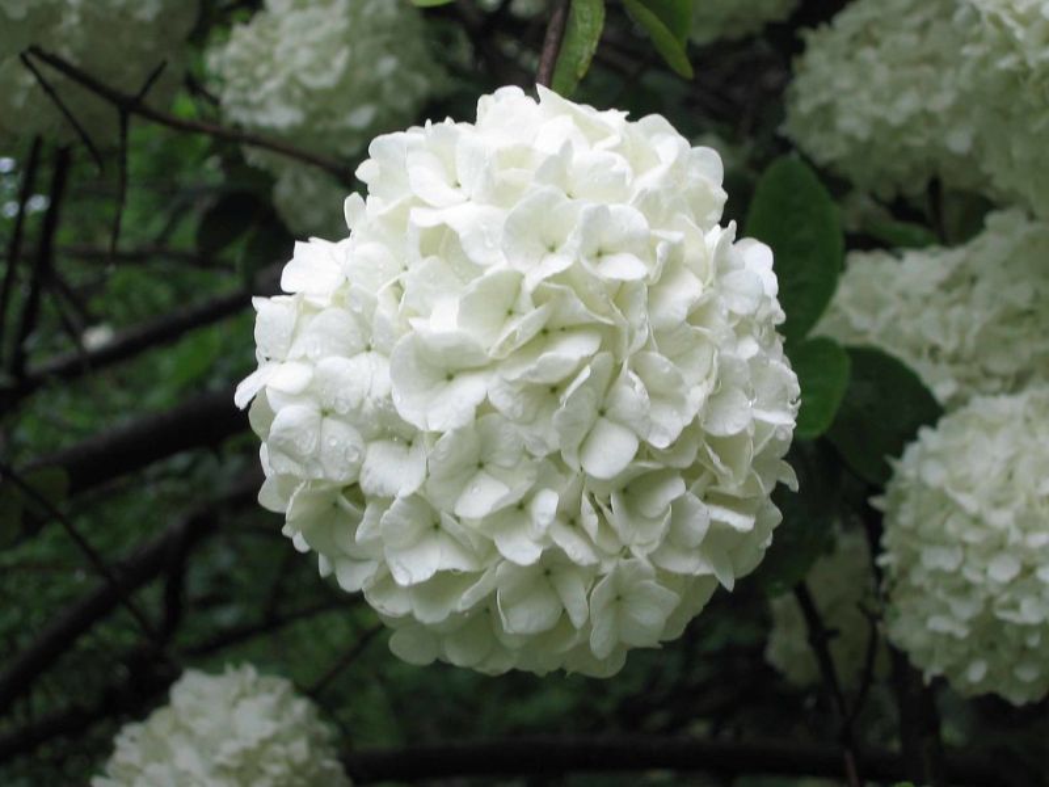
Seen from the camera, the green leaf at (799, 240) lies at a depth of 57.1 cm.
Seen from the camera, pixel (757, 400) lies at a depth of 44.6 cm.
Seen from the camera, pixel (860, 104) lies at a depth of 67.7 cm.
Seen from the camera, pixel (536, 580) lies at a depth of 43.3 cm.
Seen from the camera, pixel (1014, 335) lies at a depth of 61.2 cm.
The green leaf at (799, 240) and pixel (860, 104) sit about 12.3 cm from each other.
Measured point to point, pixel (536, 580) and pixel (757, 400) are 6.2 cm apart.
